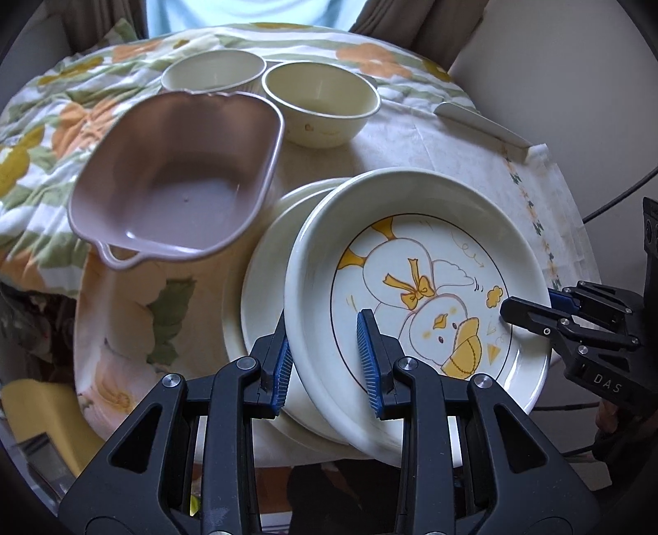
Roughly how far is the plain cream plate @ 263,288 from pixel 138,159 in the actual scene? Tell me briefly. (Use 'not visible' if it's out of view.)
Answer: About 0.168 m apart.
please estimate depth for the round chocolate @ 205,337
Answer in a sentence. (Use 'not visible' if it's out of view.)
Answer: not visible
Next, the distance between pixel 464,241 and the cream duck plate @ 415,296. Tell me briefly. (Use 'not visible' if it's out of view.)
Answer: Close to 0.062 m.
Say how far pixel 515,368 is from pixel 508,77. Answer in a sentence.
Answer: My estimate is 1.209 m.
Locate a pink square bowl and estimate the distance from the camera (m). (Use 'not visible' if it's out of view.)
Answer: 177,181, 0.185 m
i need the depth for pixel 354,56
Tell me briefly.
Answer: 0.707 m.
